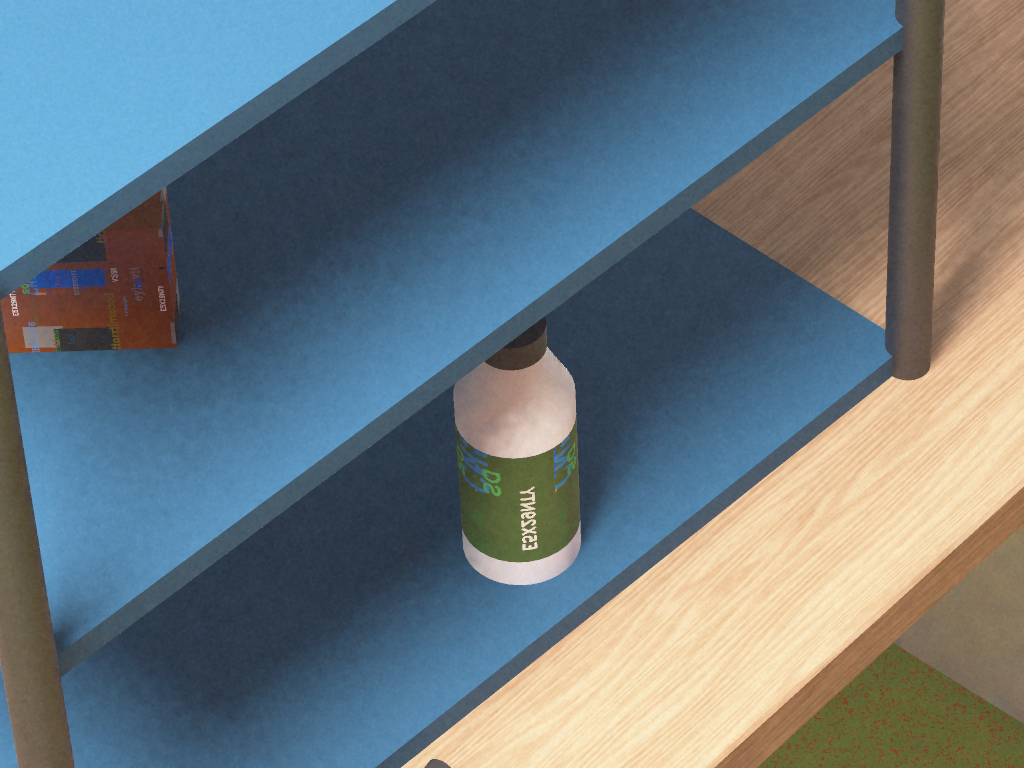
- quick q: the point at (705, 236) farther from cam than the point at (836, 746)?
= Nope.
- quick q: the bottle seen at (518, 463) farther from cam than the point at (163, 129)?
= Yep.
- is the point at (897, 281) further away than 10 ft from cam
= Nope.
